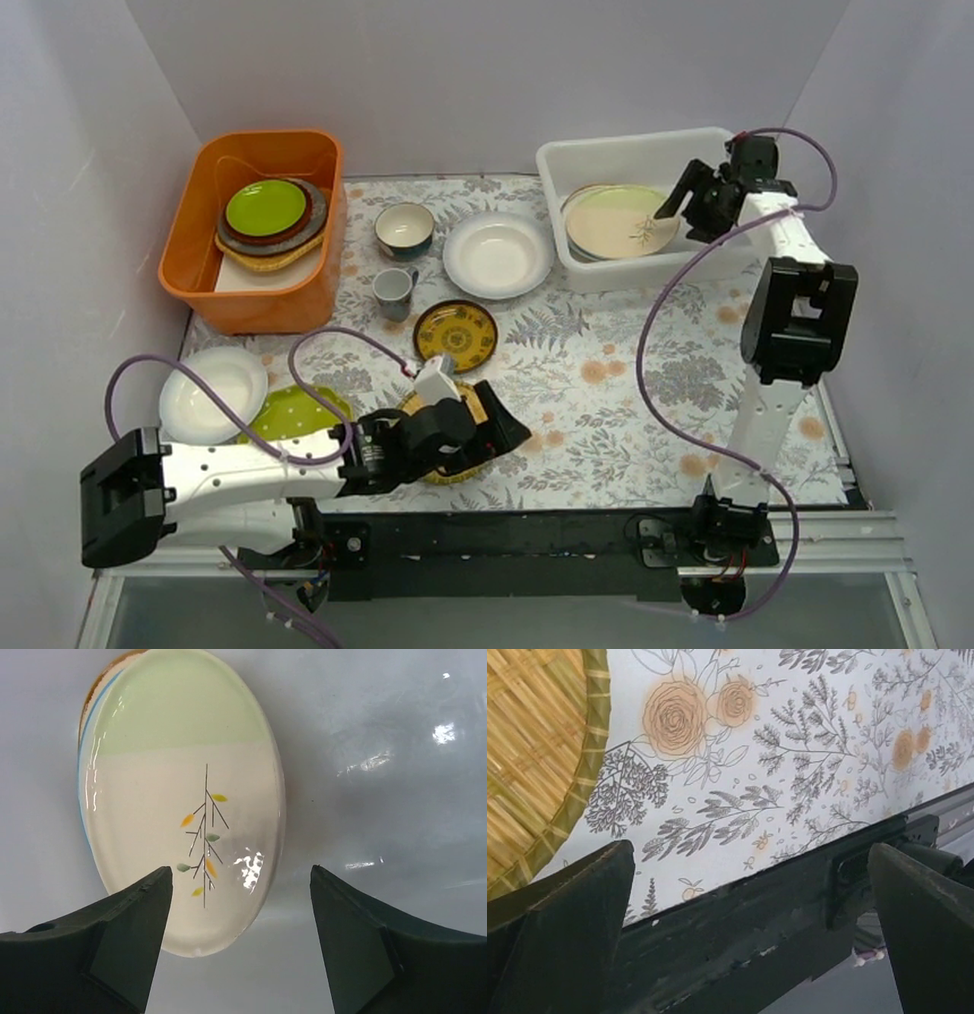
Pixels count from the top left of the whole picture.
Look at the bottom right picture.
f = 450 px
Distance of the surface at (726, 945) from the lens? No need to be exact.
309 mm.
Tell me the distance between the camera and the surface at (943, 847). No need to be exact.
543 mm.
Check the photo: how much farther is the surface at (871, 985) than the surface at (918, 922)? No need to be exact.
394 mm.
What is the distance between the camera and the surface at (499, 902)? No need to be exact.
96 mm.
Tell me: the surface at (850, 925) or the surface at (537, 937), which is nearer the camera?
The surface at (537, 937).
